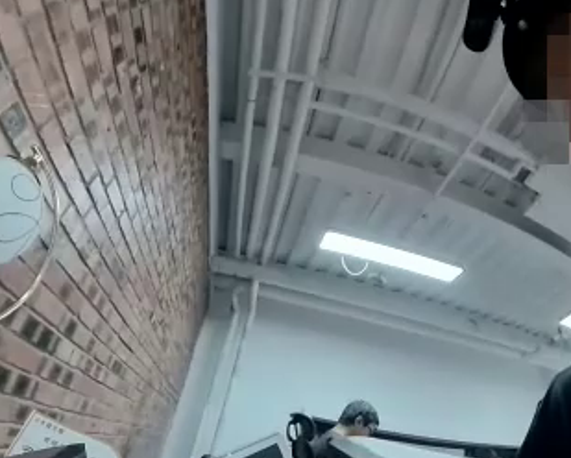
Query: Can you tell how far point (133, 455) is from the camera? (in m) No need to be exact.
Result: 1.1 m.
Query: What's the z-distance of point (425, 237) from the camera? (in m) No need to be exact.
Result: 2.8 m.
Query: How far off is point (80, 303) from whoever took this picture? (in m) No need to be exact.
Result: 0.6 m.
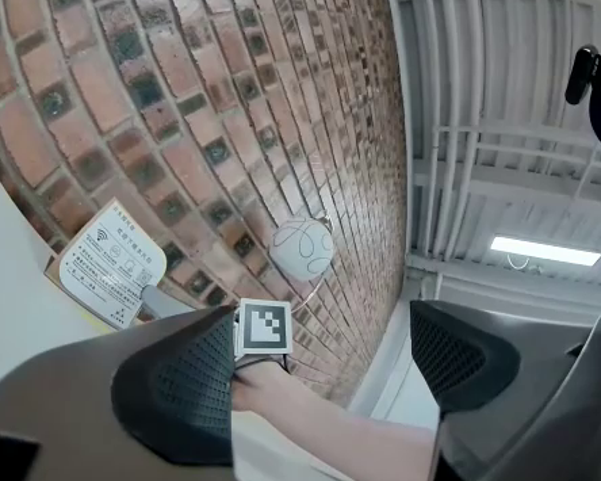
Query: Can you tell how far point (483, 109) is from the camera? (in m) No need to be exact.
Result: 1.1 m.
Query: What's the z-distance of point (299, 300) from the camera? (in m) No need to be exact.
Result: 0.7 m.
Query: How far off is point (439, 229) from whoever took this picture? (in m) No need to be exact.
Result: 1.9 m.
